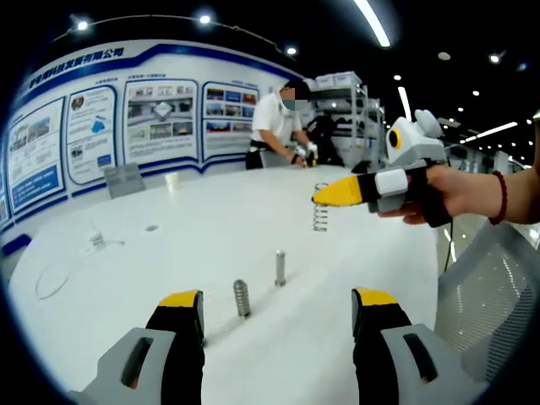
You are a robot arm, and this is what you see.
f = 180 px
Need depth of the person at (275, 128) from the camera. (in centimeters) 144.6 centimeters
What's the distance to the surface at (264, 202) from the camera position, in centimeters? 61.5 centimeters
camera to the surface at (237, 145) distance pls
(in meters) 2.516 meters
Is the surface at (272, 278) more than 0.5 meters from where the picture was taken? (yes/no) No
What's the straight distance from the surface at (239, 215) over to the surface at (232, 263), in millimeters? 223 millimeters
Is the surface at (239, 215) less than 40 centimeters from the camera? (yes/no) No
